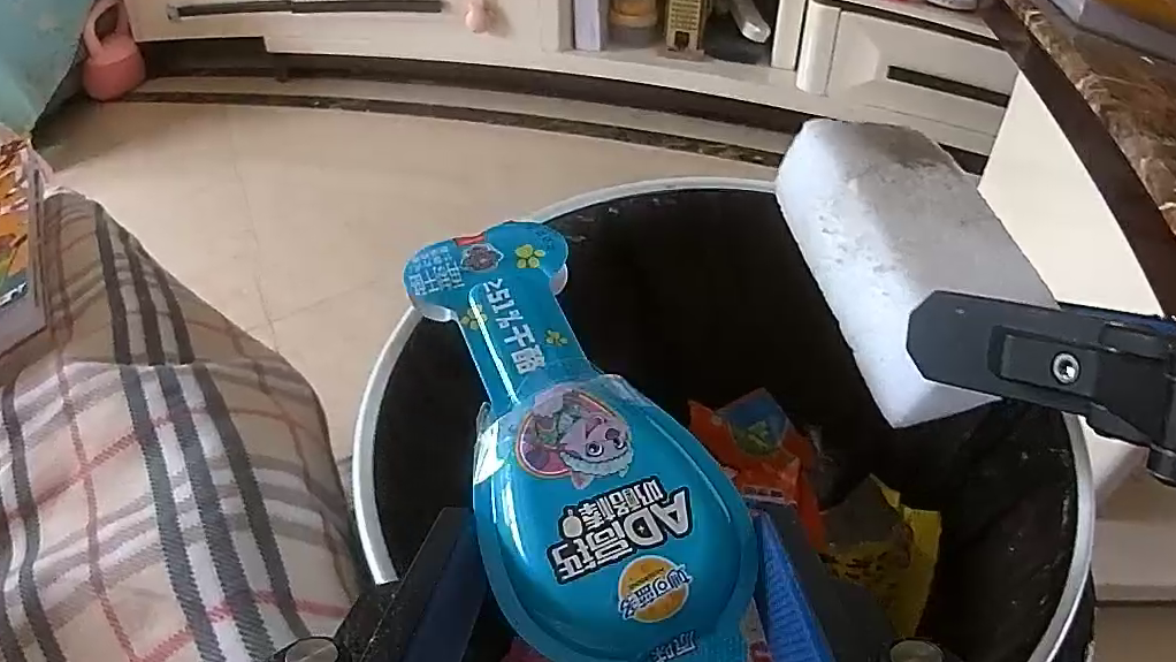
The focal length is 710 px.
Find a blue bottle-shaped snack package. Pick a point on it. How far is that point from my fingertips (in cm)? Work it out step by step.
Where the fingertips would meet: pixel (610, 529), depth: about 13.1 cm
Blue bottle-shaped snack package: pixel (583, 484), depth: about 11.3 cm
Ahead = object depth - fingertip depth = 11.3 - 13.1 = -1.8 cm
Right of the fingertips: about -0.4 cm
Down from the fingertips: about -1.2 cm
Total distance = sqrt(ahead^2 + right^2 + down^2) = sqrt((-1.8)^2 + (-0.4)^2 + (-1.2)^2) = 2.2 cm
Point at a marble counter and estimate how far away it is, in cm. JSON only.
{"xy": [1174, 152], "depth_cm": 42.5}
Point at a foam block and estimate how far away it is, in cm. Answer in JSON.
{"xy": [900, 265], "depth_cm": 14.8}
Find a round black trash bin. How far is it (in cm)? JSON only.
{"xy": [417, 371], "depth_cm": 19.5}
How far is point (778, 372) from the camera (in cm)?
27.9
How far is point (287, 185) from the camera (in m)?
1.137
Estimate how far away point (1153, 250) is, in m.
0.405
